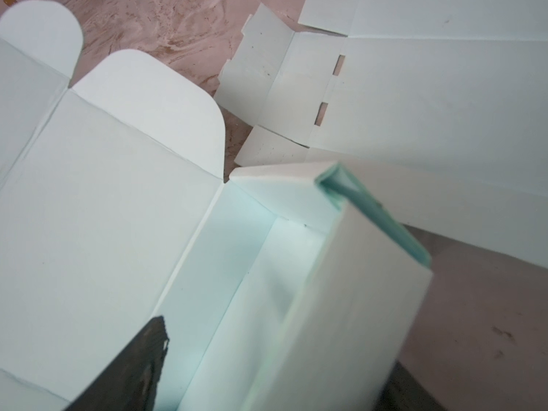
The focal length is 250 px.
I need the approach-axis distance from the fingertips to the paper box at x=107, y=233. About 5.4 cm.
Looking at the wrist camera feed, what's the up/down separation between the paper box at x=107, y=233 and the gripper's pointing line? 0.3 cm up.
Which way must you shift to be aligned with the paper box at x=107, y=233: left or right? Left.
